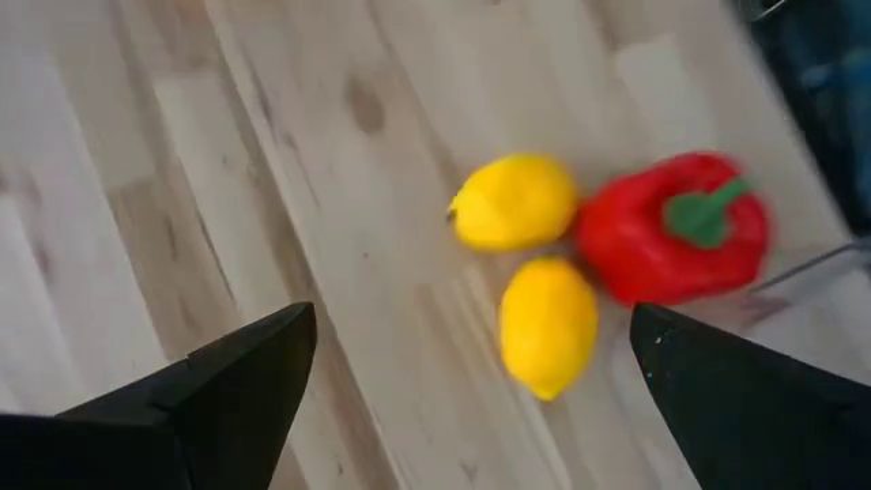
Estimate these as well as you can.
If the pepper at 672,232 slid a bit rightward in the camera's view, would the room between it and the gripper become smaller or larger?
A) smaller
B) larger
B)
Using the usual image convention with the origin at the top-left corner, which has a smaller row index: the yellow lemon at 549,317 or the pepper at 672,232?
A) the pepper
B) the yellow lemon
A)
